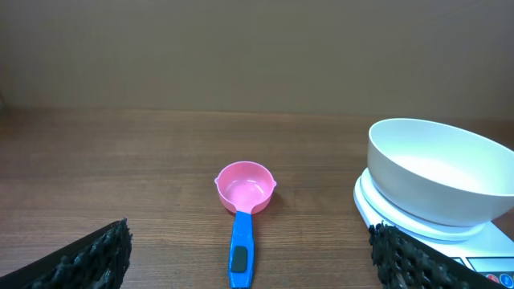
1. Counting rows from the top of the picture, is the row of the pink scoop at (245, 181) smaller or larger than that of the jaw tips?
The row number is smaller for the pink scoop at (245, 181).
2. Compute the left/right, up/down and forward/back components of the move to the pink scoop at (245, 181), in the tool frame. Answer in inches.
The TCP reaches the pink scoop at (245, 181) after a tool-frame translation of 0.7 inches to the left, 5.4 inches down and 9.4 inches forward.
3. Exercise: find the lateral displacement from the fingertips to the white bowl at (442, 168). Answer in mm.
To line the gripper up with the white bowl at (442, 168), it needs to move 256 millimetres to the right.
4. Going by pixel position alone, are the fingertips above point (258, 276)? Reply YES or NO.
YES.
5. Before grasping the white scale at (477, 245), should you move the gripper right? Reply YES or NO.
YES
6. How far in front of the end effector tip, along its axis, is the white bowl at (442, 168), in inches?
In the pointing direction, the distance still to close between the jaws and the white bowl at (442, 168) is 9.3 inches.
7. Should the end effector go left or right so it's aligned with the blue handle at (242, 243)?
The blue handle at (242, 243) lies to the gripper's left.
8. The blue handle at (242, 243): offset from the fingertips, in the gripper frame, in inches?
In the end effector's frame, the offset from the fingertips to the blue handle at (242, 243) is 0.6 inches to the left, 5.5 inches down and 5.1 inches forward.
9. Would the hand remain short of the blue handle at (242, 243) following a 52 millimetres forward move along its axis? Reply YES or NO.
YES
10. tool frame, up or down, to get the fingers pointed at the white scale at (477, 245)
For pointing at the white scale at (477, 245), the required vertical shift in the gripper's frame is down.
